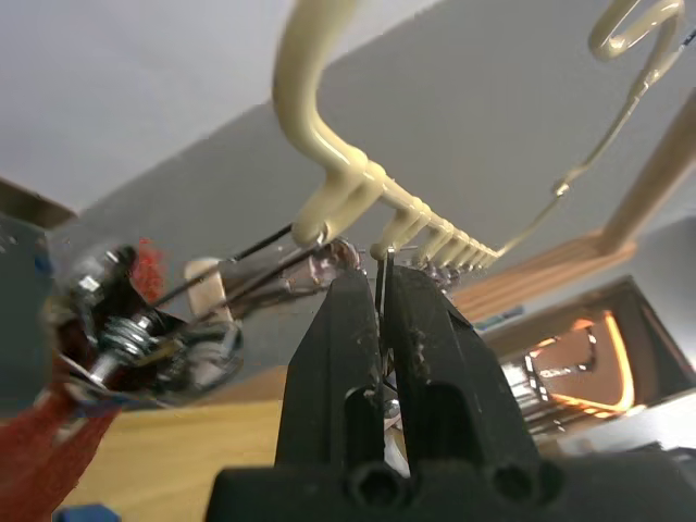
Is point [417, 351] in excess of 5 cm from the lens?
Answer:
yes
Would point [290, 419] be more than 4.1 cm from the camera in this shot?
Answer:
yes
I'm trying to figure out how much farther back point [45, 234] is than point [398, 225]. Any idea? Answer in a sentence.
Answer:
Depth-wise, point [45, 234] exceeds point [398, 225] by 89.3 cm.
